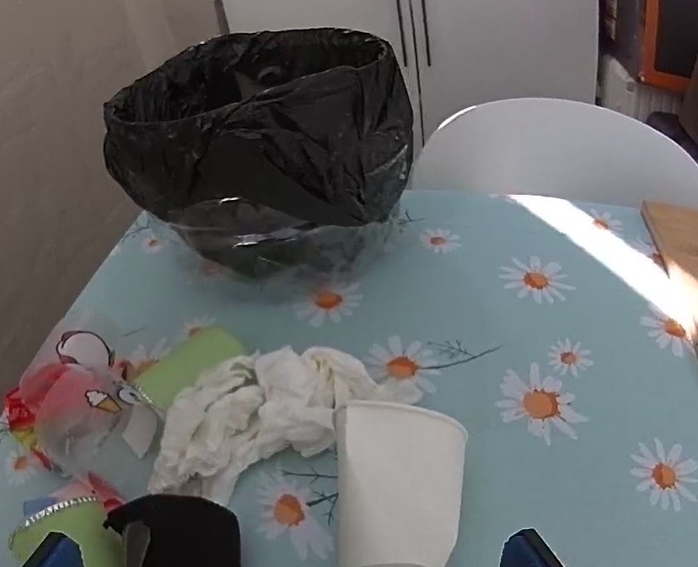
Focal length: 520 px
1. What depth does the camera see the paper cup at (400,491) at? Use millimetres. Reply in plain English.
Relative to the camera, the paper cup at (400,491) sits at a depth of 241 millimetres.
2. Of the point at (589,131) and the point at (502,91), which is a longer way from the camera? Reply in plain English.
Depth comparison of the point at (589,131) and the point at (502,91): the farther is the point at (502,91).
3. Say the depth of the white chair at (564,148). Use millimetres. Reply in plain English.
From the viewpoint of this photo, the white chair at (564,148) is 584 millimetres away.
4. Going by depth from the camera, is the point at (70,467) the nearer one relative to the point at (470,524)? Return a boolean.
false
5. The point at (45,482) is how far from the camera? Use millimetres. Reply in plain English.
Seen from the camera, the point at (45,482) lies at a depth of 320 millimetres.
